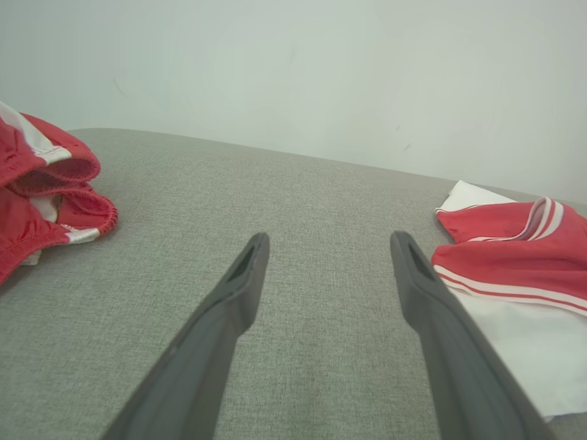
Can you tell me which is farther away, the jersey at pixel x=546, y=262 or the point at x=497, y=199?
point at x=497, y=199
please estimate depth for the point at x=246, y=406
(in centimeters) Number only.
16.6
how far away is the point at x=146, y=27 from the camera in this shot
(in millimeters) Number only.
565
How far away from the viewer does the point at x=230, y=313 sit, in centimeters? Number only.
7.8
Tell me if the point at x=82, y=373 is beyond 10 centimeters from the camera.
Yes
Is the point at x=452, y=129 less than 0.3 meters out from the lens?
No
